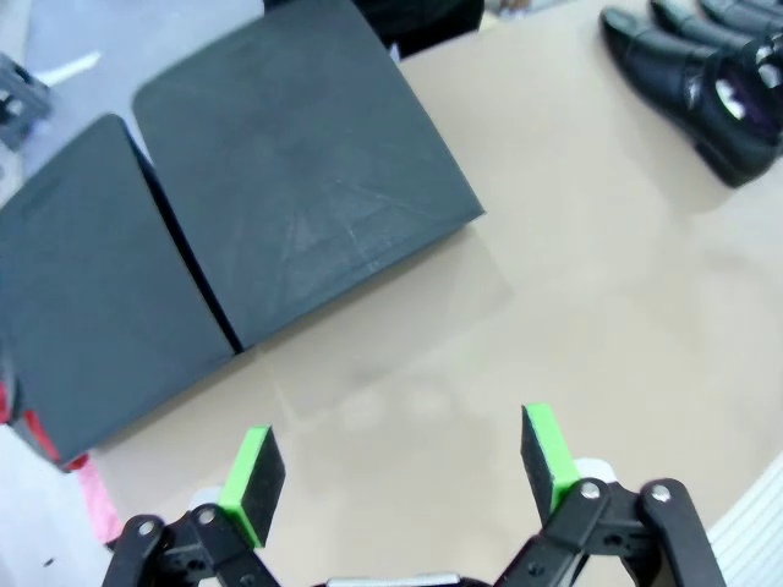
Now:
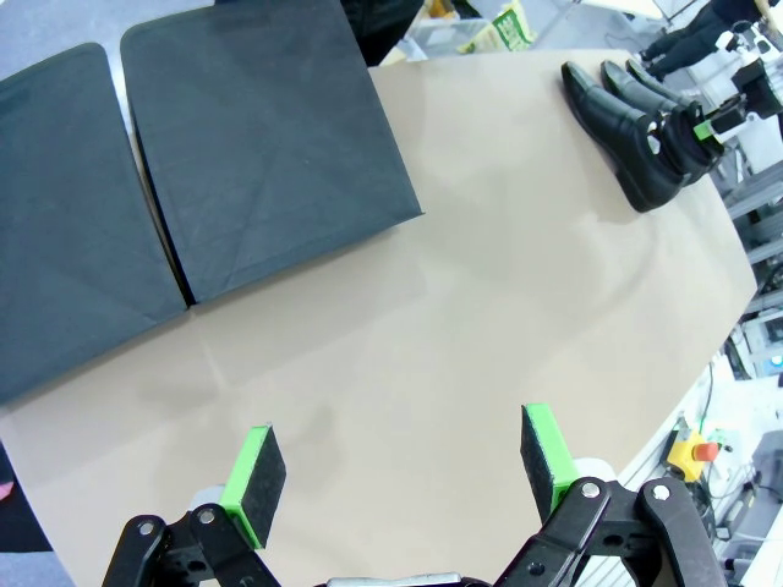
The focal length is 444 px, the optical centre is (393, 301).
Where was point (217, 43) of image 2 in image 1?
[226, 77]
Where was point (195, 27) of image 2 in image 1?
[201, 67]
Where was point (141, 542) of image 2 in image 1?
on the gripper
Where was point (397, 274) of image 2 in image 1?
[476, 282]
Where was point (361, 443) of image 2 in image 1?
[443, 475]
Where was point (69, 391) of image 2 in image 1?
[152, 433]
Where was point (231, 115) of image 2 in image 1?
[252, 148]
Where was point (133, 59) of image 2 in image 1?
[146, 116]
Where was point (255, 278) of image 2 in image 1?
[300, 315]
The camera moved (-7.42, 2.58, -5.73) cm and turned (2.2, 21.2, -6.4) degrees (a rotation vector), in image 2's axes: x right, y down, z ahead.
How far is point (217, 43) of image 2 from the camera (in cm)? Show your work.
In image 1: (226, 77)
Lens distortion: too large to triangulate
Depth by eye: about 31.4 cm
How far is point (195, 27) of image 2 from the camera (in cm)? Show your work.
In image 1: (201, 67)
Lens distortion: too large to triangulate
Depth by eye: about 30.5 cm
